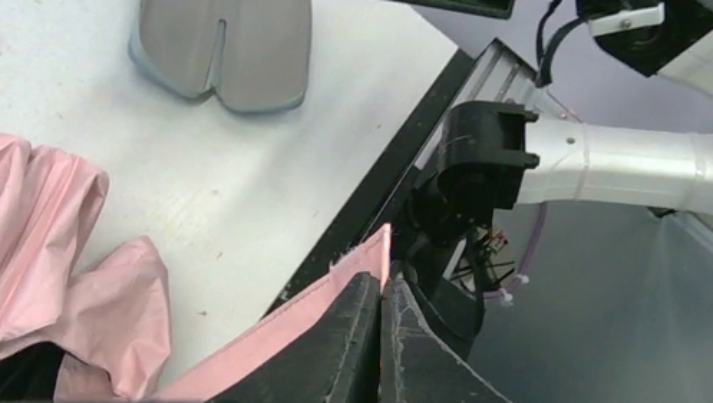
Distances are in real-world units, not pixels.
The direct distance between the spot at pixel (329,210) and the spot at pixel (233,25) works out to 21.0 cm.
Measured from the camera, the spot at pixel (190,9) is 59.4 cm away.
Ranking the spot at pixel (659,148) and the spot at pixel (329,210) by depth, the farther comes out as the spot at pixel (329,210).
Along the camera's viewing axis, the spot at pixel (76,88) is 52.4 cm out.
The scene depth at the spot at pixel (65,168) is 36.0 cm.
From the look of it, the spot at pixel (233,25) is 62.1 cm from the camera.
